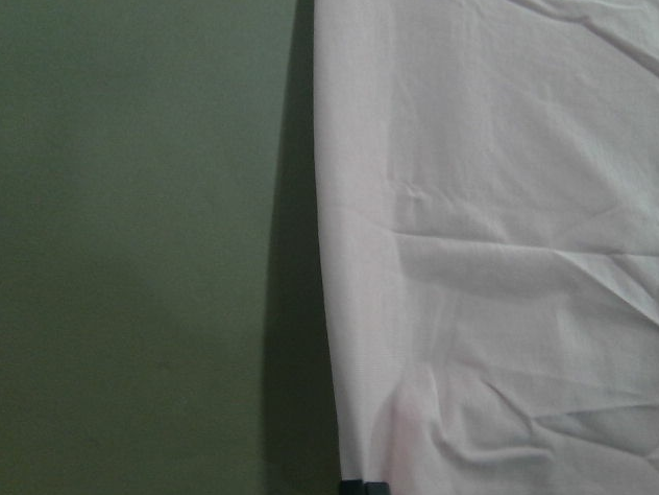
Question: Pixel column 628, row 440 is how far from the camera, in inches?
Answer: It's roughly 8.5 in from the lens.

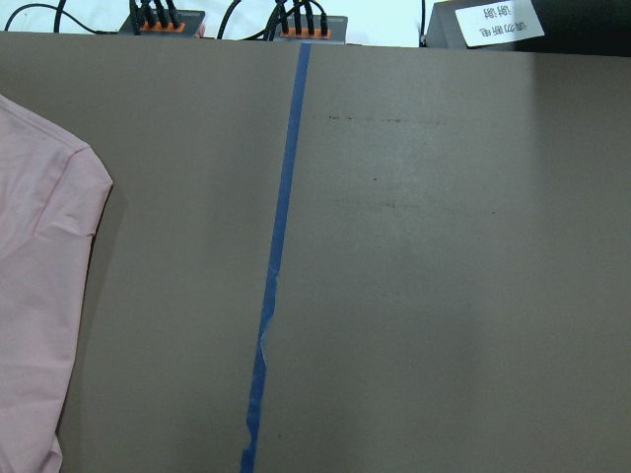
Question: Pixel column 553, row 343 is how far from the camera, in inches?
Answer: It's roughly 13.5 in from the lens.

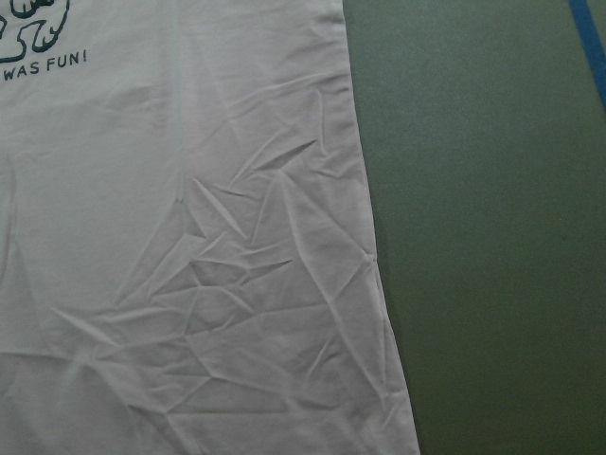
Question: Pixel column 194, row 429 is how far from the camera, in inches?
Answer: It's roughly 9.2 in from the lens.

